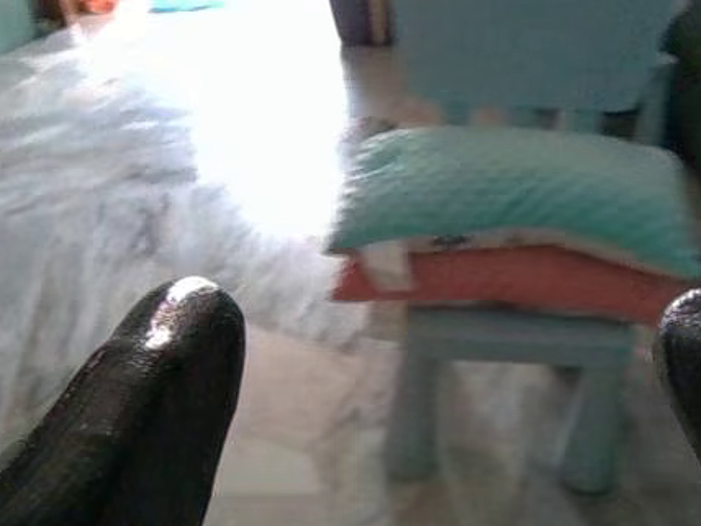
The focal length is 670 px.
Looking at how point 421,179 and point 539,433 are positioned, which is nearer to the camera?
point 421,179

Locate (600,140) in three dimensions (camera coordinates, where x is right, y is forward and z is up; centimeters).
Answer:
(33.4, 87.3, 16.4)

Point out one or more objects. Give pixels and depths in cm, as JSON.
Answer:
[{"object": "pillows", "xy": [523, 190], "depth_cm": 76.8}]

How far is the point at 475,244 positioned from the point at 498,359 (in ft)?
0.504

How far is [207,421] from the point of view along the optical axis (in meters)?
0.090

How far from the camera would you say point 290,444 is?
3.471 ft

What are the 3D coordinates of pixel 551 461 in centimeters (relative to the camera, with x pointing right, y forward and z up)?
(30.6, 99.7, -30.4)

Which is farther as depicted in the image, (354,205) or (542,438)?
(542,438)

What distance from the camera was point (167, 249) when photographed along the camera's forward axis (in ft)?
4.893

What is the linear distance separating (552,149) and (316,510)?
598 millimetres

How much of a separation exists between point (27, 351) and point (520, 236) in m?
0.943

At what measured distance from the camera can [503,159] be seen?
80.7 cm

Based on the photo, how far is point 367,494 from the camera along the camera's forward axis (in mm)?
979

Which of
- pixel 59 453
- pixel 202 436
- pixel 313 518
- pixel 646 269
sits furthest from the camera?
pixel 313 518

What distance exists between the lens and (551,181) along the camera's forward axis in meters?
0.766

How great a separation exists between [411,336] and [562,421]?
0.376 meters

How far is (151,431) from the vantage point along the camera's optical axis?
0.238 feet

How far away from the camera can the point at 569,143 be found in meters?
0.846
